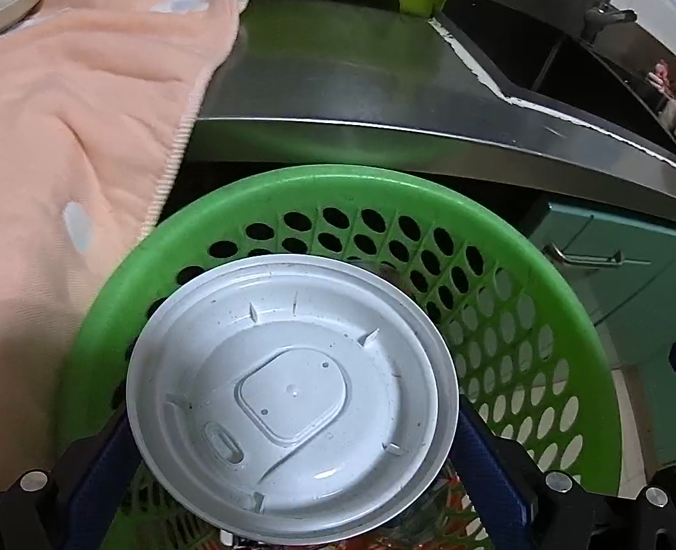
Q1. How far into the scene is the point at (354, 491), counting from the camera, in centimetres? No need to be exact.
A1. Roughly 10 centimetres

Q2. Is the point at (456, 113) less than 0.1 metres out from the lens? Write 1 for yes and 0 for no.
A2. 0

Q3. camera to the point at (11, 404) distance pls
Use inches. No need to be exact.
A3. Roughly 4 inches

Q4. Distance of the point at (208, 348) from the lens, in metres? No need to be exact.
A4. Roughly 0.12 metres

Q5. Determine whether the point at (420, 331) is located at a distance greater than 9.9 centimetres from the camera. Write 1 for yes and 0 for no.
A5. 1

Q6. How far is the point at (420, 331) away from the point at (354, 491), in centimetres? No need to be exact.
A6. Roughly 5 centimetres

